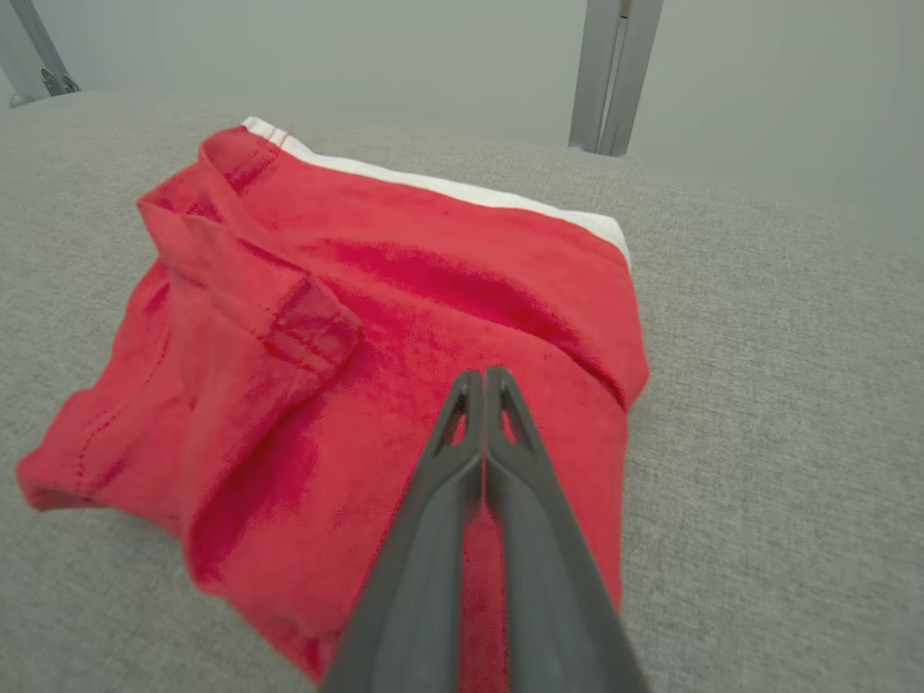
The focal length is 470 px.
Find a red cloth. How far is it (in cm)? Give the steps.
Location: (397, 306)
Edges: (269, 639), (468, 202)
Size in the image = √((468 - 269)² + (639 - 202)²) = 480 px
Real size ≈ 14.1 cm
Distance = focal length · real size / size in the image = 470 · 14.1 / 480 = 13.8 cm
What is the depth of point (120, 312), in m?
0.204
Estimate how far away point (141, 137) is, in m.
0.332
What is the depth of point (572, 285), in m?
0.148
